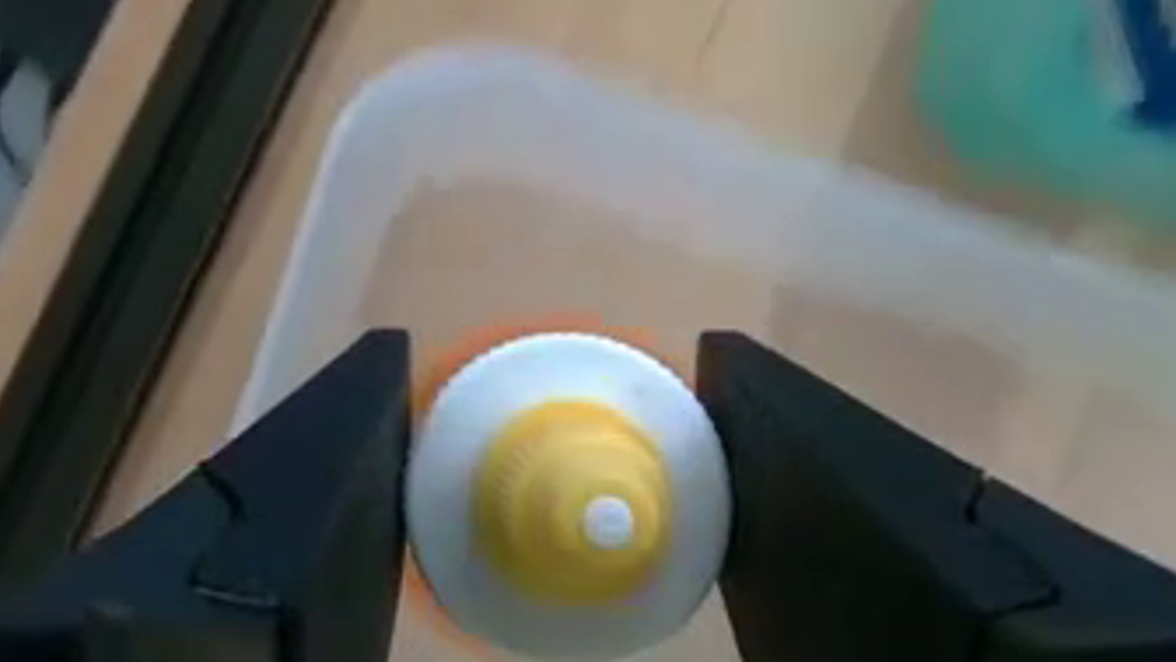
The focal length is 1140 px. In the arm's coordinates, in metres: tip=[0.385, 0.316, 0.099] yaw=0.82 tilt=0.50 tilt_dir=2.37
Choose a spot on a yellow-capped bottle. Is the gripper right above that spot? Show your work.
Yellow-capped bottle: pixel (565, 502)
Where the gripper would land: (549, 380)
Offset right in the picture ≈ -0.002 m
Offset up in the picture ≈ -0.008 m
Picture right, in the arm's axes = (cos(yaw), sin(yaw)) = (cos(0.82), sin(0.82)) = (0.682, 0.731)
Picture up, in the arm's axes = (-sin(yaw), cos(yaw)) = (-0.731, 0.682)
Move = offset right * picture right + offset up * picture up = -0.002 * (0.682, 0.731) + (-0.008) * (-0.731, 0.682) = (0.004, -0.007) m
Goal = tip + move = (0.385, 0.316) + (0.004, -0.007) = (0.389, 0.309) m
Distance to move = sqrt(0.004^2 + (-0.007)^2) = 0.008 m
Lined up (within 0.02 m)? 0.008 < 0.02, so yes
